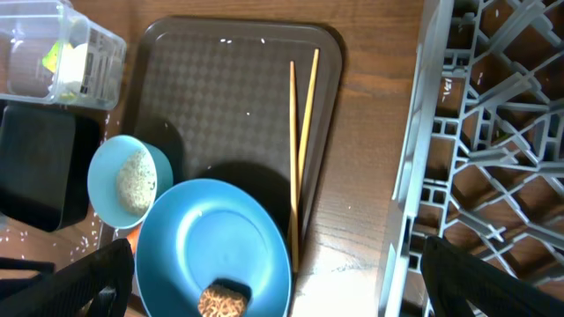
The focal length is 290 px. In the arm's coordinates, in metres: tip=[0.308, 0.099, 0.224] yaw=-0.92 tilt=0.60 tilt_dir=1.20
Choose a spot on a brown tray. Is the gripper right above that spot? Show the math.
Brown tray: at (208, 100)
Going straight down, the gripper lands at: (352, 203)
Error right in the image ≈ -0.184 m
Error up in the image ≈ 0.130 m
Image right, in the arm's axes = (cos(yaw), sin(yaw)) = (cos(-0.92), sin(-0.92)) = (0.606, -0.796)
Image up, in the arm's axes = (-sin(yaw), cos(yaw)) = (0.796, 0.606)
Move = error right × image right + error up × image up = -0.184 × (0.606, -0.796) + 0.130 × (0.796, 0.606) = (-0.008, 0.225) m
New position = tip + move = (0.308, 0.099) + (-0.008, 0.225) = (0.300, 0.324) m
Length of the move = √((-0.008)² + 0.225²) = 0.225 m
Lined up (within 0.02 m)? 0.225 ≥ 0.02, so no
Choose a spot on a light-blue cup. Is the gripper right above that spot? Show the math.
Light-blue cup: at (122, 145)
Going straight down, the gripper lands at: (352, 203)
Error right in the image ≈ -0.301 m
Error up in the image ≈ 0.071 m
Image right, in the arm's axes = (cos(yaw), sin(yaw)) = (cos(-0.92), sin(-0.92)) = (0.606, -0.796)
Image up, in the arm's axes = (-sin(yaw), cos(yaw)) = (0.796, 0.606)
Move = error right × image right + error up × image up = -0.301 × (0.606, -0.796) + 0.071 × (0.796, 0.606) = (-0.126, 0.283) m
New position = tip + move = (0.308, 0.099) + (-0.126, 0.283) = (0.182, 0.382) m
Length of the move = √((-0.126)² + 0.283²) = 0.310 m
Lined up (within 0.02 m)? 0.310 ≥ 0.02, so no
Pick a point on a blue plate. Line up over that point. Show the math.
Blue plate: at (210, 238)
Going straight down, the gripper lands at: (352, 203)
Error right in the image ≈ -0.179 m
Error up in the image ≈ -0.051 m
Image right, in the arm's axes = (cos(yaw), sin(yaw)) = (cos(-0.92), sin(-0.92)) = (0.606, -0.796)
Image up, in the arm's axes = (-sin(yaw), cos(yaw)) = (0.796, 0.606)
Move = error right × image right + error up × image up = -0.179 × (0.606, -0.796) + (-0.051) × (0.796, 0.606) = (-0.149, 0.112) m
New position = tip + move = (0.308, 0.099) + (-0.149, 0.112) = (0.159, 0.211) m
Length of the move = √((-0.149)² + 0.112²) = 0.186 m
Lined up before moving (within 0.02 m)? 0.186 ≥ 0.02, so no
